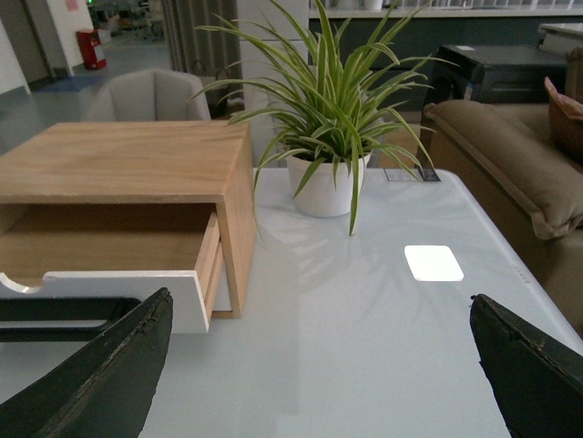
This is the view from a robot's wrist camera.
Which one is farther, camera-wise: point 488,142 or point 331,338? Point 488,142.
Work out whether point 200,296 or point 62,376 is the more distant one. Point 200,296.
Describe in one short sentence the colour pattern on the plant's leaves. The long green leaves have paler stripes running along their length.
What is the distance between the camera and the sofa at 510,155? Approx. 1.169 metres.
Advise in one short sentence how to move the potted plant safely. Grip the pot firmly and keep it upright, taking care not to crush the long leaves.
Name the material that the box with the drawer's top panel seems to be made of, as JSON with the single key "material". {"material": "wood"}
